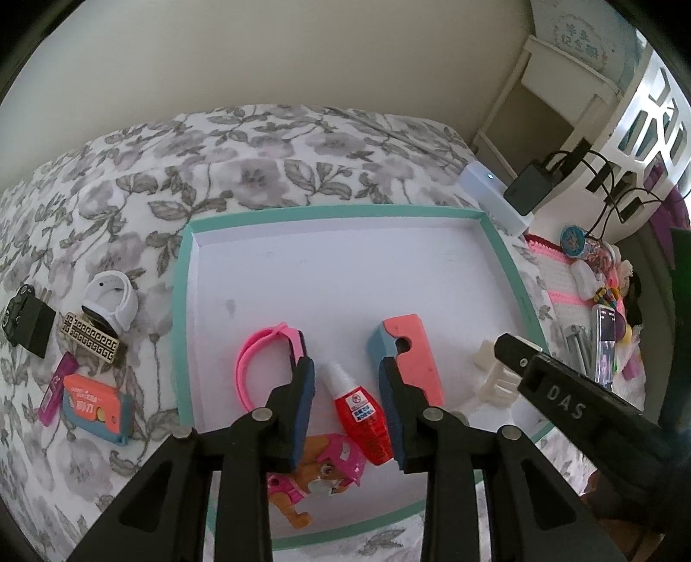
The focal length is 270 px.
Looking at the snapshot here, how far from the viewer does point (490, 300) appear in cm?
23.5

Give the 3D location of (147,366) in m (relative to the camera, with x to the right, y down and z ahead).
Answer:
(-0.146, 0.052, 0.153)

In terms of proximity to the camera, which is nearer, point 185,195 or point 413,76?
point 185,195

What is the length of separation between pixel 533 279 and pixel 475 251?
0.319 feet

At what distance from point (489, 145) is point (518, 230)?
0.26 meters

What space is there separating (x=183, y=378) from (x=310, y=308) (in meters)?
0.10

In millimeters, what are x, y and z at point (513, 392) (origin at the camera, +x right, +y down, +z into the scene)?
(123, 69, 156)

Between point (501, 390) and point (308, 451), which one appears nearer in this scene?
point (308, 451)

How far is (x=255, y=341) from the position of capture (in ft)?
0.54

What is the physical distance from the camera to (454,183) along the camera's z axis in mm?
311

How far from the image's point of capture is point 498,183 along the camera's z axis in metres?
0.29

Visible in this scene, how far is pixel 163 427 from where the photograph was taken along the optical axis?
0.14 metres

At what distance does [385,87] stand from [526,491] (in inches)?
20.80

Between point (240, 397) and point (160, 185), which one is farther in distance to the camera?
point (160, 185)

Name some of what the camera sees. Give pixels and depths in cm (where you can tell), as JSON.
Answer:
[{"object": "orange case", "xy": [93, 407]}, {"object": "red glue bottle", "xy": [361, 411], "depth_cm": 15.1}, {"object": "patterned gold clip", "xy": [93, 342]}, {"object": "teal-rimmed white tray", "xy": [186, 303], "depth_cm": 16.5}, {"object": "black adapter", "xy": [28, 320]}, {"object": "purple stick", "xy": [56, 385]}]

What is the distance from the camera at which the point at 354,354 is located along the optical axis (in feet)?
0.61

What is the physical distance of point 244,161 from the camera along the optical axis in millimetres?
239

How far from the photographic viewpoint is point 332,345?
186mm
